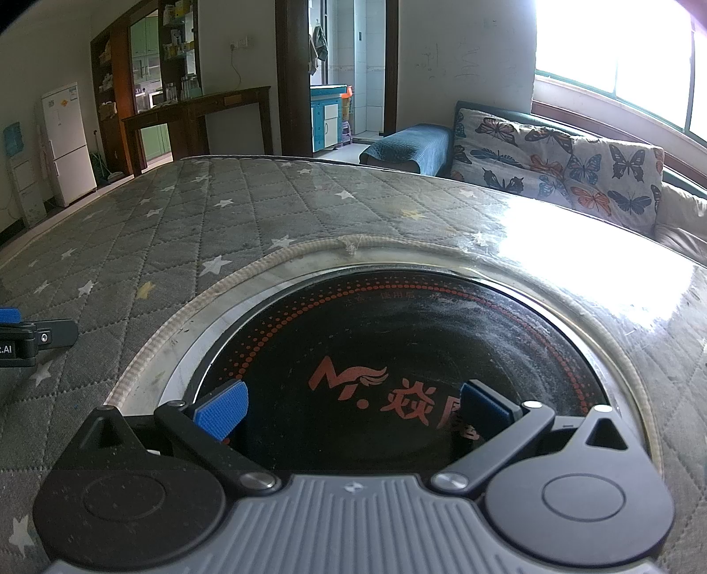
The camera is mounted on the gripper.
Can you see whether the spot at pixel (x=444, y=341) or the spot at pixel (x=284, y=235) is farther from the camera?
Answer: The spot at pixel (x=284, y=235), it's more distant.
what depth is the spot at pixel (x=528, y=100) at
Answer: Maybe 134.1 cm.
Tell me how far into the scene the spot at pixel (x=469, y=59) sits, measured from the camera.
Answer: 134.3 cm.
